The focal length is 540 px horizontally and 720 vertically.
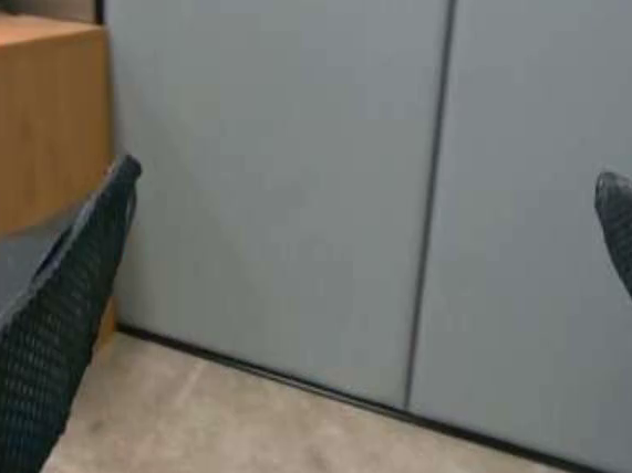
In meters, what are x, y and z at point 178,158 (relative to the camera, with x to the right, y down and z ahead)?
(-0.225, -0.095, 0.891)

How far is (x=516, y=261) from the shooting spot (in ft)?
2.504

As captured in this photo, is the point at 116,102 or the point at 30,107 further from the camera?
the point at 116,102

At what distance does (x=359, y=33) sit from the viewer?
2.467 ft

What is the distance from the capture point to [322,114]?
798mm

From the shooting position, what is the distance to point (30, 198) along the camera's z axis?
0.757 metres

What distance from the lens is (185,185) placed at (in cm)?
89.9

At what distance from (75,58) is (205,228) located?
0.911 feet

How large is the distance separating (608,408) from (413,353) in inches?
11.13

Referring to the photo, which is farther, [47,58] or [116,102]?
[116,102]

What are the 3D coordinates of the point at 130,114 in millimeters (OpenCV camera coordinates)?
(-308, -151, 897)

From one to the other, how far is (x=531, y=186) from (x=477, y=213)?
0.078m

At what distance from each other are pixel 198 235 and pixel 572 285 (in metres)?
0.582

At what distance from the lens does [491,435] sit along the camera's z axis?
2.763 feet

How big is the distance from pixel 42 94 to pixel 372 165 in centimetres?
46.8

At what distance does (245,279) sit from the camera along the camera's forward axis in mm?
911

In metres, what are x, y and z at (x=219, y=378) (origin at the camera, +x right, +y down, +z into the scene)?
(-0.165, 0.183, 0.938)

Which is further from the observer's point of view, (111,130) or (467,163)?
(111,130)

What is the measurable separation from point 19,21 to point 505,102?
0.727m

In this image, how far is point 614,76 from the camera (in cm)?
66.7

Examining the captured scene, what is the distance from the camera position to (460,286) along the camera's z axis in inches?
31.43
